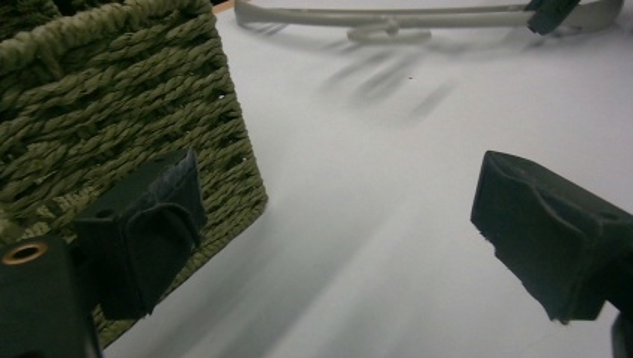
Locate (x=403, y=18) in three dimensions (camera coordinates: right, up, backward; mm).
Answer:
(90, 162, -326)

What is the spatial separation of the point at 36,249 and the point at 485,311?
0.153 meters

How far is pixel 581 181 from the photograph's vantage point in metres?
0.183

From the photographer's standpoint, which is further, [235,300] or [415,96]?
[415,96]

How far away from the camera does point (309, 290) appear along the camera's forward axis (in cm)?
15.0

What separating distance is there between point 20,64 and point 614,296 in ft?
0.476

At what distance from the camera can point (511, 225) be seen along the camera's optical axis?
79 millimetres

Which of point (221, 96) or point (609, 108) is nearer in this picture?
point (221, 96)

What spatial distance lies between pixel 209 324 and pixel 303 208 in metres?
0.076

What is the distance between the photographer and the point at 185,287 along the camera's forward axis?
6.15 inches

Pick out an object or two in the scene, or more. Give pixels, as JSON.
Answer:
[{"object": "hanger", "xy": [388, 20]}]

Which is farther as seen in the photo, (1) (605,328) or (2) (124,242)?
(1) (605,328)

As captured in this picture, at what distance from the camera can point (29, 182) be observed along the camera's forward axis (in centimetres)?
9.5

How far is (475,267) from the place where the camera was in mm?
151

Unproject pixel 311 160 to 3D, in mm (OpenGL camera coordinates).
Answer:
(-2, 12, -215)

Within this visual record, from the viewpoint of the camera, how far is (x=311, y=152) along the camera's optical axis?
22.1 centimetres

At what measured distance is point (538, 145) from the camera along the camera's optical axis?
0.680 feet

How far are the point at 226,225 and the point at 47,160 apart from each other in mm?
83
